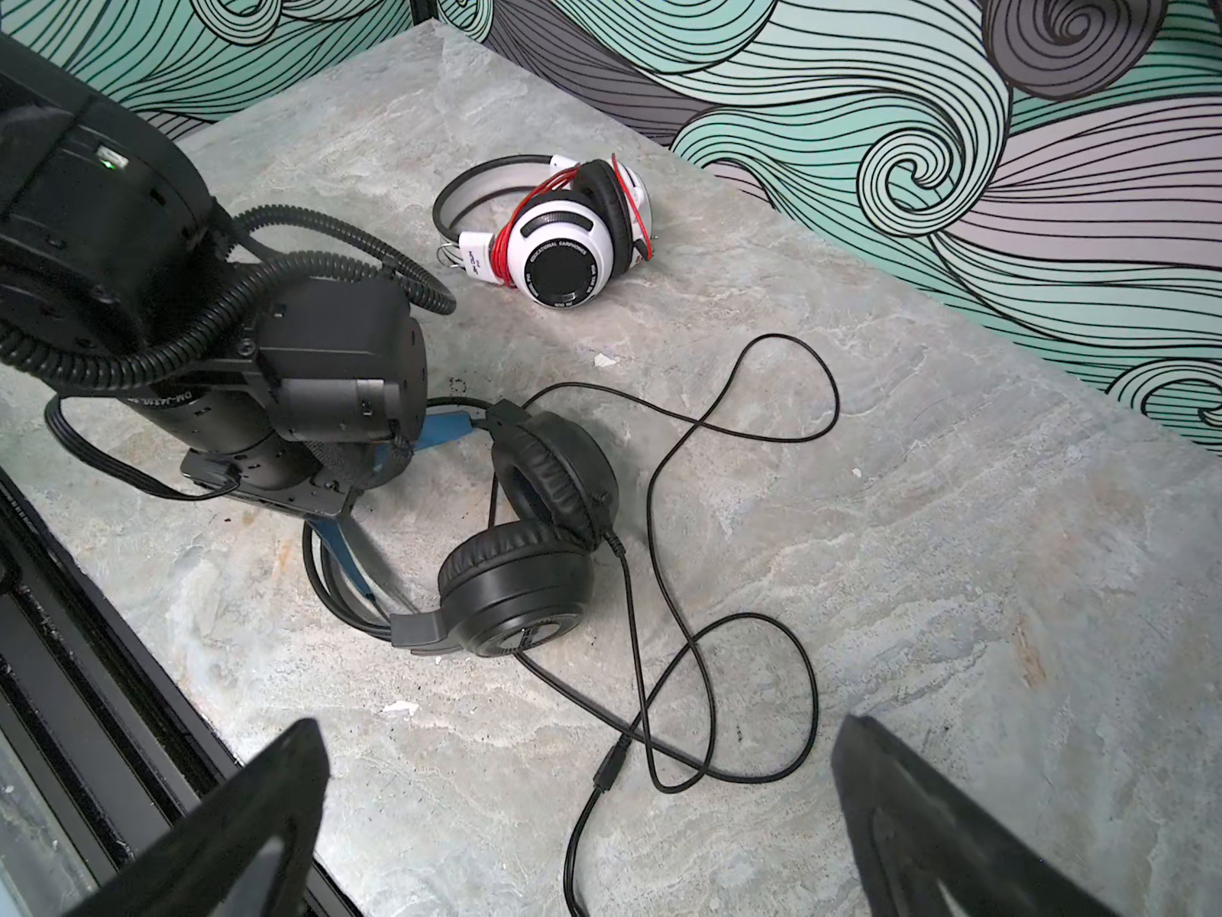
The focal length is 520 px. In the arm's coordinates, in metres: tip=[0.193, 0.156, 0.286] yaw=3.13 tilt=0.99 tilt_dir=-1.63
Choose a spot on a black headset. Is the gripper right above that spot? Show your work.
Black headset: at (516, 587)
Going straight down, the gripper lands at: (542, 759)
Gap right in the picture ≈ -0.019 m
Gap up in the picture ≈ 0.078 m
Picture right, in the arm's axes = (cos(yaw), sin(yaw)) = (cos(3.13), sin(3.13)) = (-1.000, 0.012)
Picture up, in the arm's axes = (-sin(yaw), cos(yaw)) = (-0.012, -1.000)
Move = gap right × picture right + gap up × picture up = -0.019 × (-1.000, 0.012) + 0.078 × (-0.012, -1.000) = (0.018, -0.078) m
New position = tip + move = (0.193, 0.156) + (0.018, -0.078) = (0.211, 0.078) m
Length of the move = √(0.018² + (-0.078)²) = 0.080 m
Lined up (within 0.02 m)? 0.080 ≥ 0.02, so no
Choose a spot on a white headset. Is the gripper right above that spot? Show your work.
White headset: at (560, 247)
Going straight down, the gripper lands at: (542, 759)
Gap right in the picture ≈ 0.003 m
Gap up in the picture ≈ 0.364 m
Picture right, in the arm's axes = (cos(yaw), sin(yaw)) = (cos(3.13), sin(3.13)) = (-1.000, 0.012)
Picture up, in the arm's axes = (-sin(yaw), cos(yaw)) = (-0.012, -1.000)
Move = gap right × picture right + gap up × picture up = 0.003 × (-1.000, 0.012) + 0.364 × (-0.012, -1.000) = (-0.007, -0.364) m
New position = tip + move = (0.193, 0.156) + (-0.007, -0.364) = (0.186, -0.208) m
Length of the move = √((-0.007)² + (-0.364)²) = 0.364 m
Lined up (within 0.02 m)? 0.364 ≥ 0.02, so no
